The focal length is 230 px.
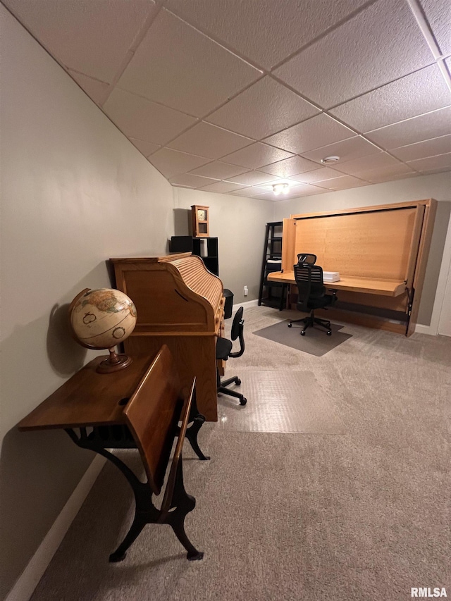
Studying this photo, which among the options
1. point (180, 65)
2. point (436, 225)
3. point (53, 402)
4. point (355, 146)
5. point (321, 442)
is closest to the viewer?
point (53, 402)

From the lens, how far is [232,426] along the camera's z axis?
181 centimetres

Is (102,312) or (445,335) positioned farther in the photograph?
(445,335)

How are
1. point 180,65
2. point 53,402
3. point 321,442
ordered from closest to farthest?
point 53,402
point 180,65
point 321,442

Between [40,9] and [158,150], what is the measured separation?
1431 millimetres

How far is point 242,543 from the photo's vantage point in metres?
1.09

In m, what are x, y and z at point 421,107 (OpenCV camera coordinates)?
(1.36, -1.34, 1.56)

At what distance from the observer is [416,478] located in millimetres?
1387

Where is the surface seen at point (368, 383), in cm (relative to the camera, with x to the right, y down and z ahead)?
(149, 86, 233)

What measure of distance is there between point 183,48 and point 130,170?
1.11 metres

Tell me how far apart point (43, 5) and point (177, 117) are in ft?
3.00

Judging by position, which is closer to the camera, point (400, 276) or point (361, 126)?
point (361, 126)

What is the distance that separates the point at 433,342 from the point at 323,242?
230 centimetres

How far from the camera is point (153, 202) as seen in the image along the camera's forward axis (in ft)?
8.58

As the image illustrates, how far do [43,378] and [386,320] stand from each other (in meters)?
4.49

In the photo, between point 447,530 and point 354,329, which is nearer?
point 447,530

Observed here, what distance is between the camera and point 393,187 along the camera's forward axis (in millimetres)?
3488

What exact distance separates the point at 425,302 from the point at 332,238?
174 cm

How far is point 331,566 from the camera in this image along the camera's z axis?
1.01m

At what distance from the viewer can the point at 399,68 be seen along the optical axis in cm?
121

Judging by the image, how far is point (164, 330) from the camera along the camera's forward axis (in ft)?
5.44

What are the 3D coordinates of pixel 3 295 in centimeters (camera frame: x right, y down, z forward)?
(-81, -2, 82)

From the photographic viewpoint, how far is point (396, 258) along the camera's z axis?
11.4 ft
